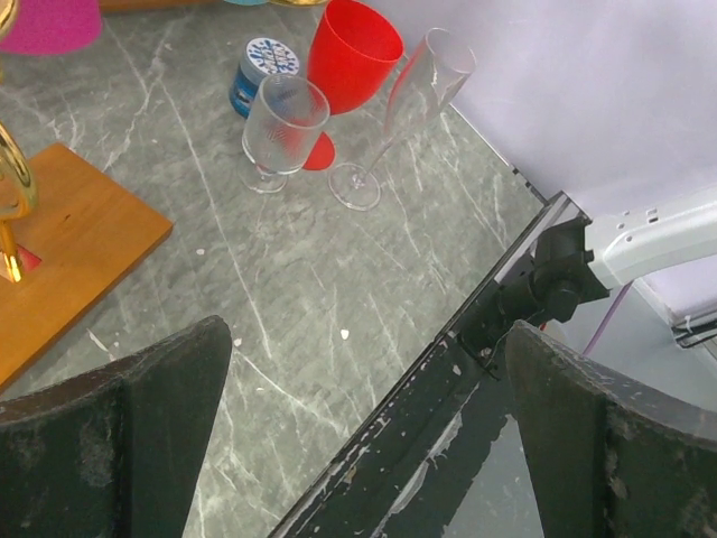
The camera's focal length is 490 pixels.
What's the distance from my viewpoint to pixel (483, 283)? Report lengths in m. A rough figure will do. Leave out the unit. 0.60
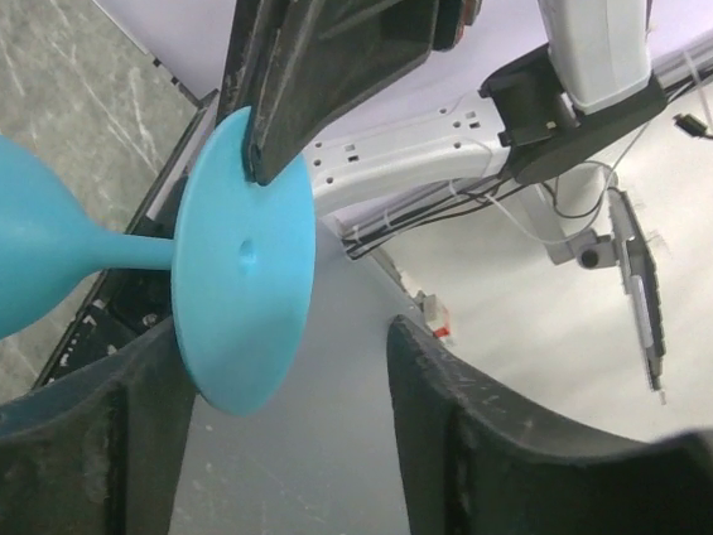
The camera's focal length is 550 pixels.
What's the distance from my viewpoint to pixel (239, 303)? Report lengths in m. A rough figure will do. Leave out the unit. 0.12
